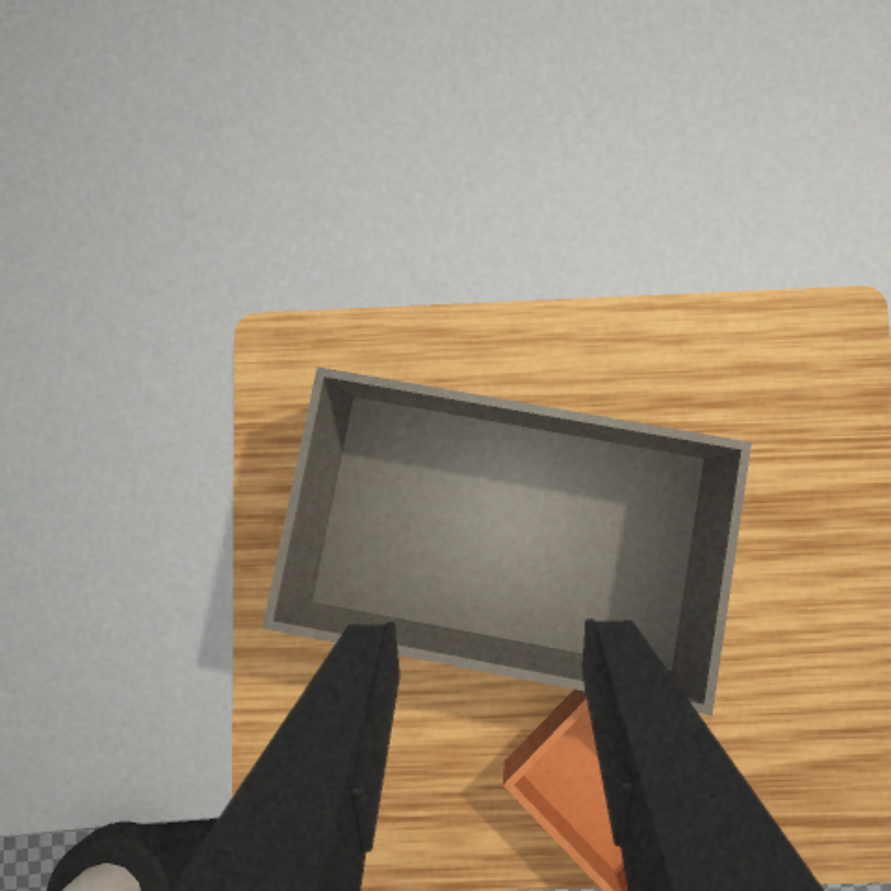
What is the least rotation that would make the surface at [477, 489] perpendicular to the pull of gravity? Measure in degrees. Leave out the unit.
0
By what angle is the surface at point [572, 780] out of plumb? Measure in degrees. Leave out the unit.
90
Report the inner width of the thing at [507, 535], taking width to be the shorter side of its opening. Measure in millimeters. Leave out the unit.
158
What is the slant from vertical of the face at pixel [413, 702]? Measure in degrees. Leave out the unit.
90
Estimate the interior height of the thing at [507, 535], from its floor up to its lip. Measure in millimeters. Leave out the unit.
76
